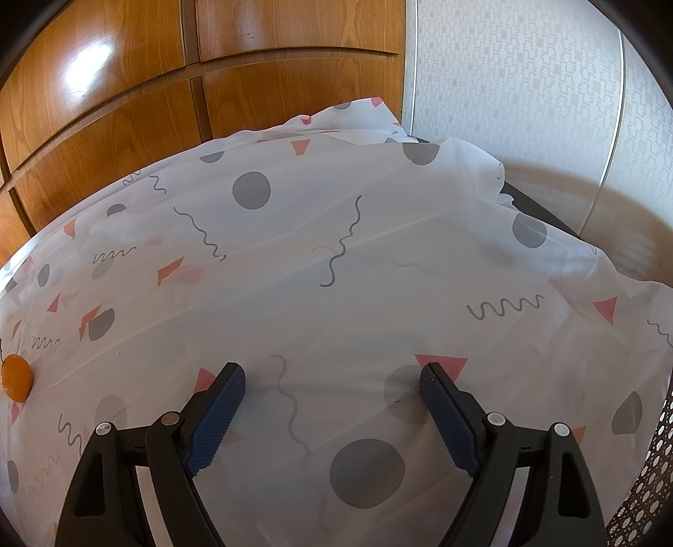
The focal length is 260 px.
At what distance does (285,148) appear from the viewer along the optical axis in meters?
0.26

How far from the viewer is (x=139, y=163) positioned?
27.9 cm

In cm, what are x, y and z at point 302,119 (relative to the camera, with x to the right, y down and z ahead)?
(-4.2, -25.5, 31.7)

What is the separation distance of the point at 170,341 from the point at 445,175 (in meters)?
0.22

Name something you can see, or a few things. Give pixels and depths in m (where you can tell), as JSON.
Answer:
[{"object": "patterned tablecloth", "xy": [337, 253], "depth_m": 0.167}, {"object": "orange", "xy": [17, 377]}]

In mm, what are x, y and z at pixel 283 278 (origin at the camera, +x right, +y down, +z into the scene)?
(-29, -9, 155)

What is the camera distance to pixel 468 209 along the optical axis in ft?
0.58

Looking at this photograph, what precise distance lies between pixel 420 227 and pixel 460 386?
120mm

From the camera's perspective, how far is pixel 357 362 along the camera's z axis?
0.12 m

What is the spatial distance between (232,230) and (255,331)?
97mm

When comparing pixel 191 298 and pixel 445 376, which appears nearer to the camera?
pixel 445 376

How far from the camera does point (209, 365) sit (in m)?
0.12

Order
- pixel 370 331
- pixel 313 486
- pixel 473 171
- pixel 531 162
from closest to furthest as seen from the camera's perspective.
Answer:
pixel 313 486 → pixel 370 331 → pixel 473 171 → pixel 531 162

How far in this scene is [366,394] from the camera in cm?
10.7

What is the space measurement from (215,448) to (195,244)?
0.16 meters

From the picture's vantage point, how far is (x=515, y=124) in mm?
250

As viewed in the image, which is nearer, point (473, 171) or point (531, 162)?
point (473, 171)

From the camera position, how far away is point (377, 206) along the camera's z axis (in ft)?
0.60
